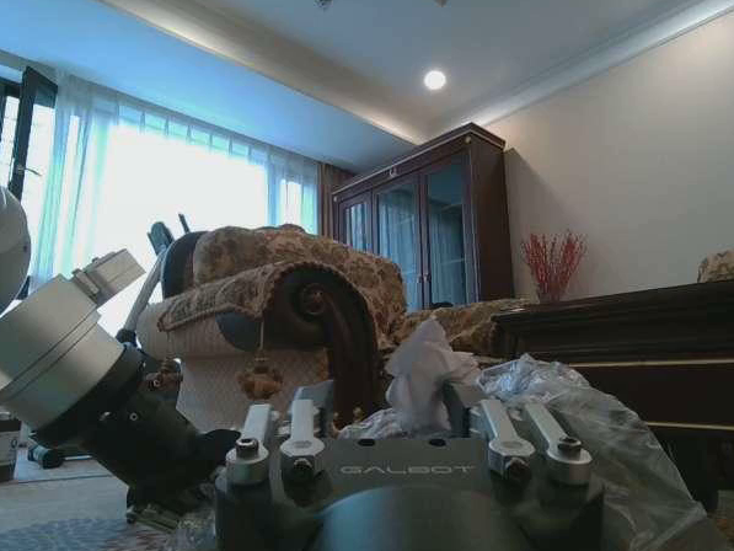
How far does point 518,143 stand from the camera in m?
3.558

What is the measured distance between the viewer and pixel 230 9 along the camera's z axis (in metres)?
2.918

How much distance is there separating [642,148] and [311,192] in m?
2.722

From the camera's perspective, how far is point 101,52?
9.755ft

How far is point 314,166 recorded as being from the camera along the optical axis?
4.579 metres

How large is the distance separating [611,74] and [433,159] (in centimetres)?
126.2

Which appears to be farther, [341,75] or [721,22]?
[341,75]

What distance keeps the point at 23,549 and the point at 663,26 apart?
3.809 metres

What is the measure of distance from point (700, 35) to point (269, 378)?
3154 millimetres

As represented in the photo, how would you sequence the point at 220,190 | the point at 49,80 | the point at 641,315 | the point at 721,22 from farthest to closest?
the point at 220,190 > the point at 49,80 > the point at 721,22 > the point at 641,315

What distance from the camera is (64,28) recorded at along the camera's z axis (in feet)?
9.106

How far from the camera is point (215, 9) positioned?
291.8cm

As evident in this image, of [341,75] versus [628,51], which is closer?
[628,51]

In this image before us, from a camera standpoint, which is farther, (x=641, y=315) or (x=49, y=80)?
(x=49, y=80)

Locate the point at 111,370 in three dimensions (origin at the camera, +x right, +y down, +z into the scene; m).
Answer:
(-0.139, 0.052, 0.260)

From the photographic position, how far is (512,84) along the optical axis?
11.946 feet

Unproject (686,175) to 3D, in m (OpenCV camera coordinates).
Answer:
(1.792, -0.563, 2.693)

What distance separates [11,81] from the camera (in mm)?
3196

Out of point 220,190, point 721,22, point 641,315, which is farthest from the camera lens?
point 220,190

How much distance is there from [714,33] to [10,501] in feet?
12.883

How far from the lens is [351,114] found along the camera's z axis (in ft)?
12.032

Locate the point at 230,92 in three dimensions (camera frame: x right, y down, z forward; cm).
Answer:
(-95.6, -127.9, 338.9)

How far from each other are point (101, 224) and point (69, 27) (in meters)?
1.209
